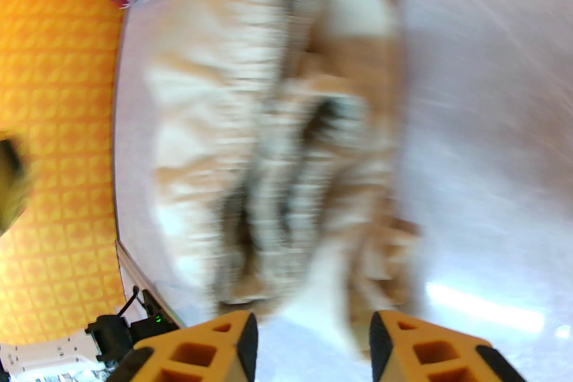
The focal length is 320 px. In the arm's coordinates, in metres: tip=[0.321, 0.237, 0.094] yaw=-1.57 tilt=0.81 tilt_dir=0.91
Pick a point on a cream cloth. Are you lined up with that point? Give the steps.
Cream cloth: pixel (264, 134)
Spot straight below the gripper: (410, 244)
Offset right in the picture ≈ -0.050 m
Offset up in the picture ≈ 0.057 m
Picture right, in the arm's axes = (cos(yaw), sin(yaw)) = (cos(-1.57), sin(-1.57)) = (0.001, -1.000)
Picture up, in the arm's axes = (-sin(yaw), cos(yaw)) = (1.000, 0.001)
Move = offset right × picture right + offset up × picture up = -0.050 × (0.001, -1.000) + 0.057 × (1.000, 0.001) = (0.057, 0.050) m
Target = tip + move = (0.321, 0.237) + (0.057, 0.050) = (0.378, 0.287) m
Length of the move = √(0.057² + 0.050²) = 0.076 m
Lined up (within 0.02 m)? 0.076 ≥ 0.02, so no
